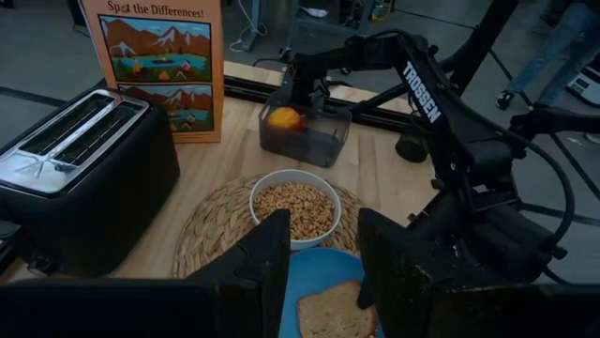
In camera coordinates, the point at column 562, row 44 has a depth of 2.53 meters.
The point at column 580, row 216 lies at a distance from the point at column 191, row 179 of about 2.53 meters.
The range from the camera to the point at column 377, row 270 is 0.09 meters.
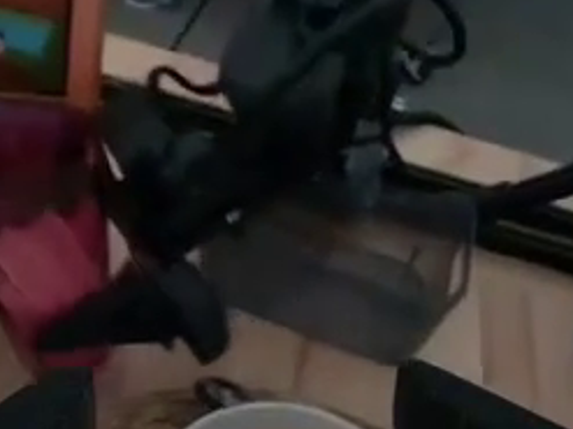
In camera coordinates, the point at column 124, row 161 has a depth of 0.40 meters.
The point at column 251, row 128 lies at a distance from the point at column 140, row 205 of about 0.08 meters.
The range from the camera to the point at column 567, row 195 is 0.68 meters.
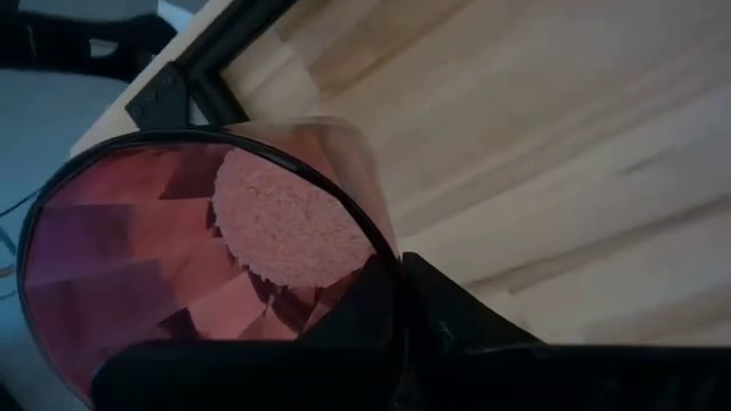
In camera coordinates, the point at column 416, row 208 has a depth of 0.26 meters.
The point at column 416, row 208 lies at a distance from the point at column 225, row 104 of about 0.16 meters.
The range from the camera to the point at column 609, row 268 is 0.24 meters.
